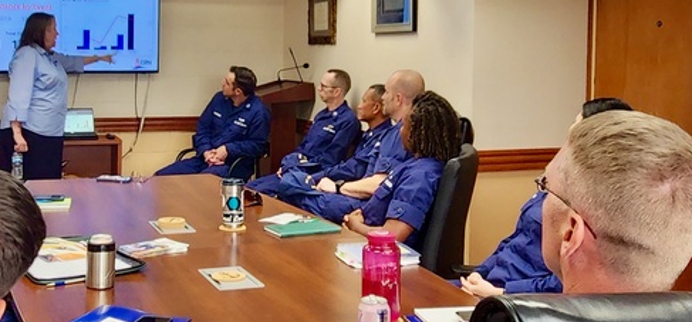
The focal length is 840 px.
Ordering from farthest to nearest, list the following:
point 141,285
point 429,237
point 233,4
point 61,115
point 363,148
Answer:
point 233,4 > point 61,115 > point 363,148 > point 429,237 > point 141,285

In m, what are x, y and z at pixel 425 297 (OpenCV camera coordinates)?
(0.20, 0.35, 2.22)

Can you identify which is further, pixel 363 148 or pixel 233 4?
pixel 233 4

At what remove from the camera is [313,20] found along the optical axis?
682cm

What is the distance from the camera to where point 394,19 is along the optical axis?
557 centimetres

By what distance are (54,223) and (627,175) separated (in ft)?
7.67

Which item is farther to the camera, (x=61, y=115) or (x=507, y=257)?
(x=61, y=115)

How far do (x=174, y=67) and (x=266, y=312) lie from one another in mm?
5362

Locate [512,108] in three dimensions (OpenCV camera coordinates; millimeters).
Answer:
(955, -311, 4963)

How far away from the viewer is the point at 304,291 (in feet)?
7.32

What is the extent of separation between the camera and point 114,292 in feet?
7.17

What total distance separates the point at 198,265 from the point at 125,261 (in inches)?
8.4

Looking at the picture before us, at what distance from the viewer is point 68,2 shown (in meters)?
6.55

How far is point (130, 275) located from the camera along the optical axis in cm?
235

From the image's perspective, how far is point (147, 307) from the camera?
207 cm

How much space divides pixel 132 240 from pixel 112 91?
4412 mm

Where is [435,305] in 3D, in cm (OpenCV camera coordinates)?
(22, 36, 216)

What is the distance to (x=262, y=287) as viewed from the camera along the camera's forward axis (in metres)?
2.26

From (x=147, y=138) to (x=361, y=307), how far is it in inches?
222

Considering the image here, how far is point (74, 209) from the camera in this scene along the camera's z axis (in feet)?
10.8

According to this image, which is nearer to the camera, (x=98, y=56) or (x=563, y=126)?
(x=563, y=126)

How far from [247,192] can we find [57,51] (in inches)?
148

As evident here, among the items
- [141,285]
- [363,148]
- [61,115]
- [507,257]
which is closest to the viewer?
[141,285]
